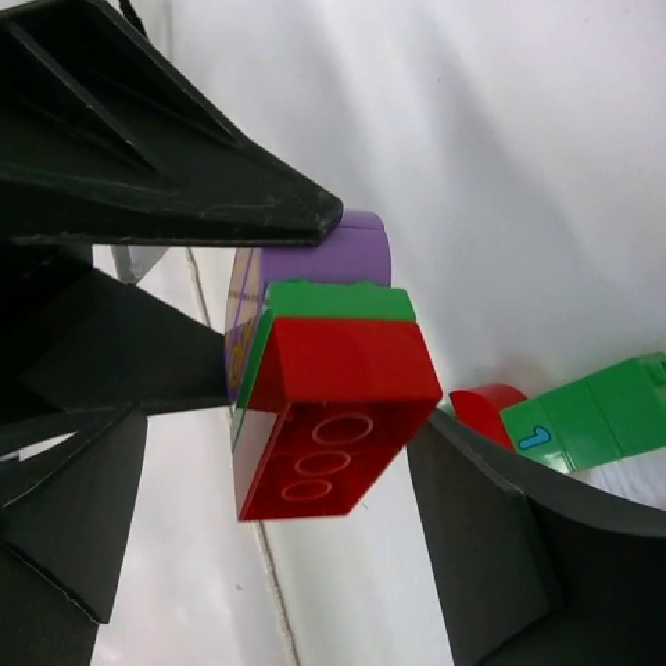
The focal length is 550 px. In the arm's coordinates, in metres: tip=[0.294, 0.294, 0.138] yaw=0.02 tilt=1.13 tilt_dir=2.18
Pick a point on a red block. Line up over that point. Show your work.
Red block: at (346, 391)
Spot straight below the gripper: (528, 383)
Error right in the picture ≈ 0.046 m (measured parallel to the ground, though from here the point appears left of the landing spot)
Error up in the picture ≈ 0.013 m
Picture right, in the arm's axes = (cos(yaw), sin(yaw)) = (cos(0.02), sin(0.02)) = (1.000, 0.020)
Picture up, in the arm's axes = (-sin(yaw), cos(yaw)) = (-0.020, 1.000)
Move = error right * picture right + error up * picture up = 0.046 * (1.000, 0.020) + 0.013 * (-0.020, 1.000) = (0.046, 0.014) m
Target = tip + move = (0.294, 0.294) + (0.046, 0.014) = (0.340, 0.308) m
Distance to move = sqrt(0.046^2 + 0.014^2) = 0.048 m
Lined up before the move (within 0.02 m)? 0.048 >= 0.02, so no
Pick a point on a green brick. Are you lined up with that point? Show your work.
Green brick: at (648, 408)
Spot straight below the gripper: (528, 383)
Error right in the picture ≈ 0.056 m
Error up in the picture ≈ -0.003 m
Picture right, in the arm's axes = (cos(yaw), sin(yaw)) = (cos(0.02), sin(0.02)) = (1.000, 0.020)
Picture up, in the arm's axes = (-sin(yaw), cos(yaw)) = (-0.020, 1.000)
Move = error right * picture right + error up * picture up = 0.056 * (1.000, 0.020) + (-0.003) * (-0.020, 1.000) = (0.056, -0.002) m
Target = tip + move = (0.294, 0.294) + (0.056, -0.002) = (0.350, 0.292) m
Distance to move = sqrt(0.056^2 + (-0.002)^2) = 0.056 m
Lined up (within 0.02 m)? 0.056 >= 0.02, so no
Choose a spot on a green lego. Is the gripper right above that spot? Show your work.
Green lego: at (588, 443)
Spot straight below the gripper: (528, 383)
Error right in the picture ≈ 0.037 m
Error up in the picture ≈ -0.018 m
Picture right, in the arm's axes = (cos(yaw), sin(yaw)) = (cos(0.02), sin(0.02)) = (1.000, 0.020)
Picture up, in the arm's axes = (-sin(yaw), cos(yaw)) = (-0.020, 1.000)
Move = error right * picture right + error up * picture up = 0.037 * (1.000, 0.020) + (-0.018) * (-0.020, 1.000) = (0.037, -0.017) m
Target = tip + move = (0.294, 0.294) + (0.037, -0.017) = (0.331, 0.277) m
Distance to move = sqrt(0.037^2 + (-0.017)^2) = 0.041 m
Lined up (within 0.02 m)? 0.041 >= 0.02, so no
